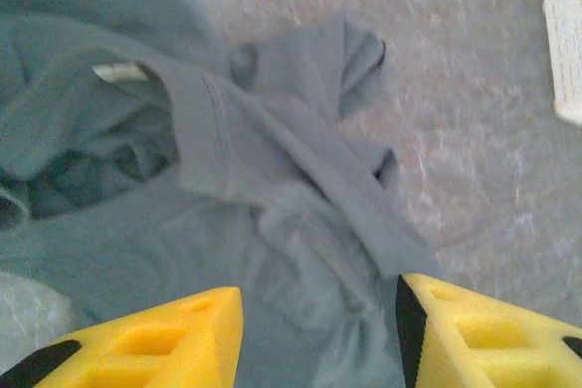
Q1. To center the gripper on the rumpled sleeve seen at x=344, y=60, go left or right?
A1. right

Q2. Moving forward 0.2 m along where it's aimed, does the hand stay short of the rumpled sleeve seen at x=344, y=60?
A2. Yes.

